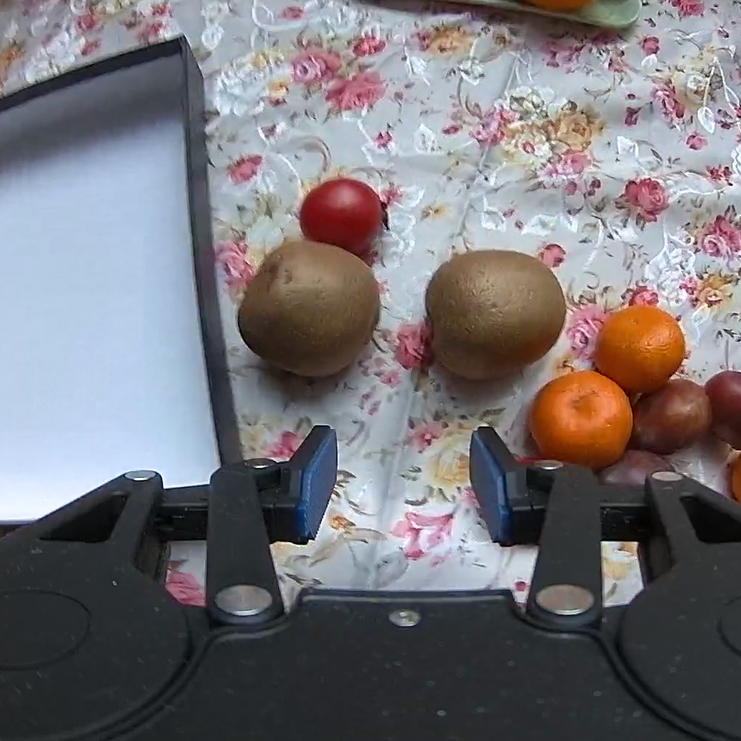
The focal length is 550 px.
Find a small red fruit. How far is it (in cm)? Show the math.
Position in the image: (341, 215)
Opposite edges: (303, 198), (383, 228)
Apparent size = sqrt((383 - 303)^2 + (228 - 198)^2) = 85 px
Real size: about 3.6 cm
Distance = focal length * real size / apparent size = 550 * 3.6 / 85 = 23.3 cm
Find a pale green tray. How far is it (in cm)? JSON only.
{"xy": [614, 10], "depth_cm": 28.3}
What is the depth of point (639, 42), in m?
0.280
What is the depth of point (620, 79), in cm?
27.2
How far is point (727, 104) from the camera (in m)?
0.276
